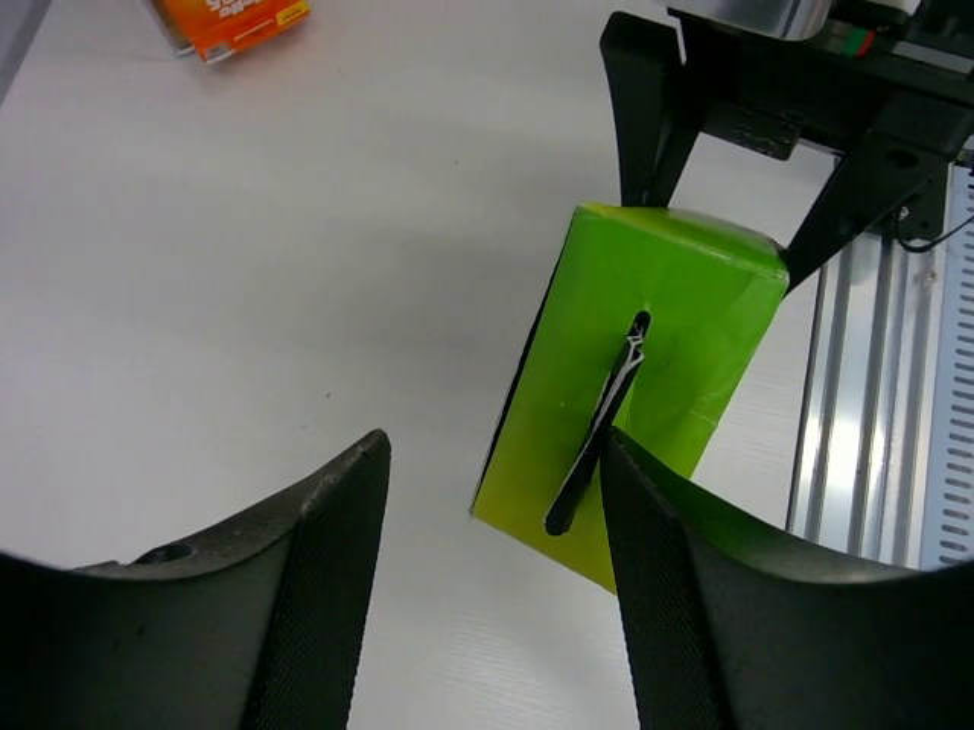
From the hand's current position, the box at pixel [708, 280] is to the right.
The range from the camera to the box at pixel [708, 280] is 5.5 in.
